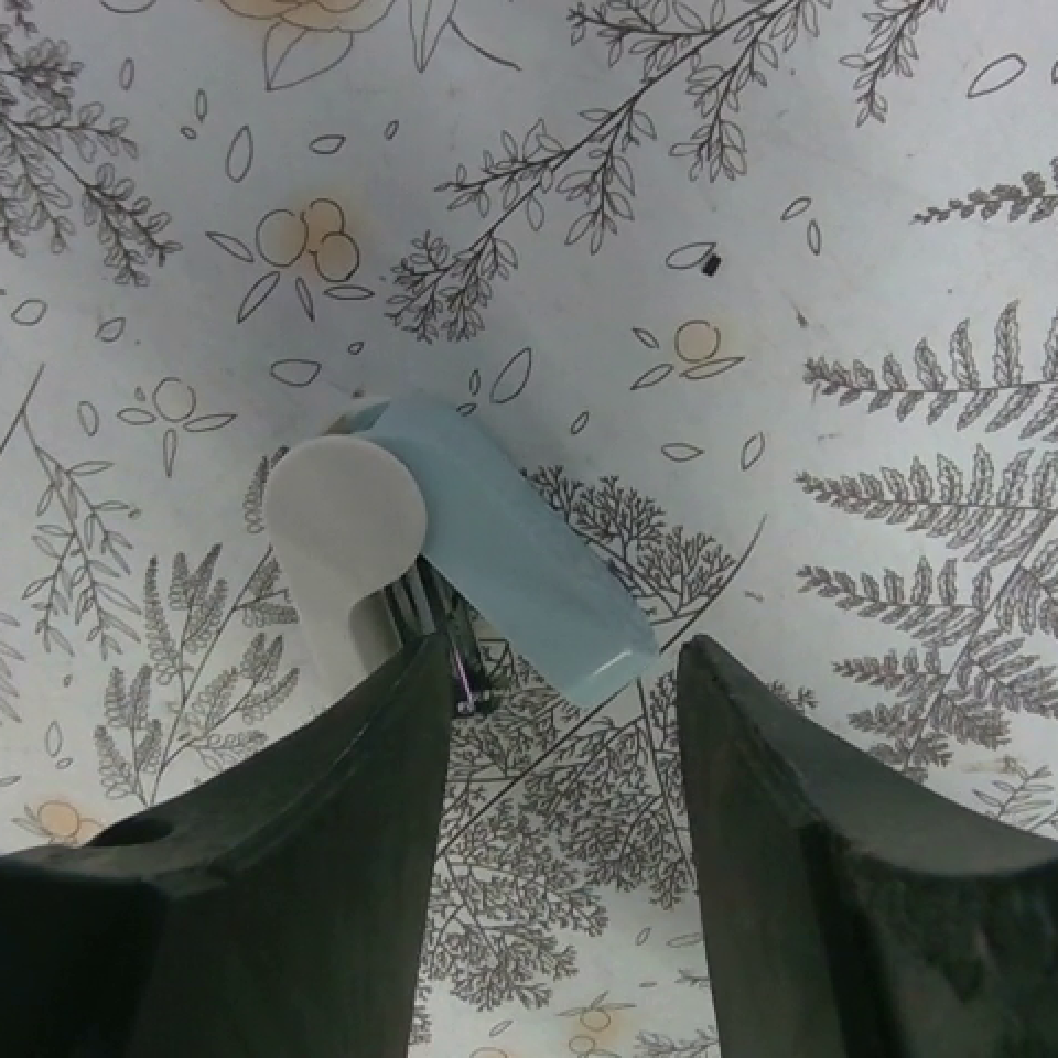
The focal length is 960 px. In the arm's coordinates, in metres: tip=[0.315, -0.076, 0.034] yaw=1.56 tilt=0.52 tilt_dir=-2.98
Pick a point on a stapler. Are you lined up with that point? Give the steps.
Stapler: at (424, 541)
Where the gripper would land: (567, 632)
Error right in the picture ~ -0.023 m
Error up in the picture ~ 0.017 m
Picture right, in the arm's axes = (cos(yaw), sin(yaw)) = (cos(1.56), sin(1.56)) = (0.011, 1.000)
Picture up, in the arm's axes = (-sin(yaw), cos(yaw)) = (-1.000, 0.011)
Move = error right * picture right + error up * picture up = -0.023 * (0.011, 1.000) + 0.017 * (-1.000, 0.011) = (-0.017, -0.023) m
New position = tip + move = (0.315, -0.076) + (-0.017, -0.023) = (0.298, -0.099) m
Length of the move = sqrt((-0.017)**2 + (-0.023)**2) = 0.029 m
Lined up (within 0.02 m)? 0.029 >= 0.02, so no
